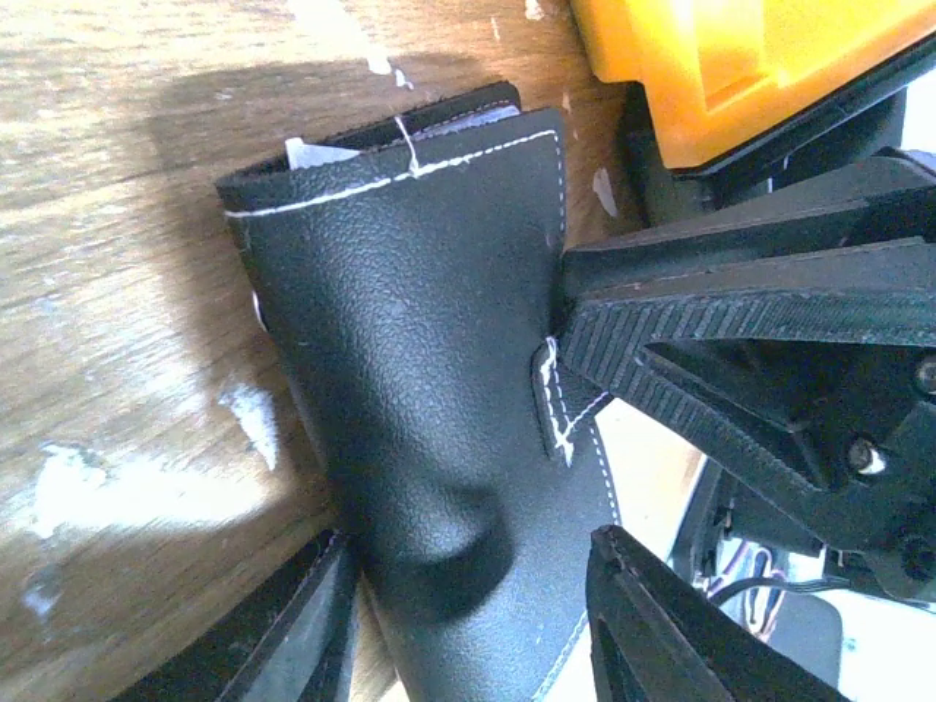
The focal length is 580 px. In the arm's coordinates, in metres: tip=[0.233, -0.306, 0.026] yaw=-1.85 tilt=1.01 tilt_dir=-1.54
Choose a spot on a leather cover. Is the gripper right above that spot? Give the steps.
Leather cover: at (401, 263)
Where the gripper would land: (460, 559)
Error right in the image ≈ -0.012 m
Error up in the image ≈ 0.049 m
Image right, in the arm's axes = (cos(yaw), sin(yaw)) = (cos(-1.85), sin(-1.85)) = (-0.276, -0.961)
Image up, in the arm's axes = (-sin(yaw), cos(yaw)) = (0.961, -0.276)
Move = error right × image right + error up × image up = -0.012 × (-0.276, -0.961) + 0.049 × (0.961, -0.276) = (0.050, -0.002) m
New position = tip + move = (0.233, -0.306) + (0.050, -0.002) = (0.283, -0.308) m
Length of the move = √(0.050² + (-0.002)²) = 0.050 m
Lined up (within 0.02 m)? 0.050 ≥ 0.02, so no
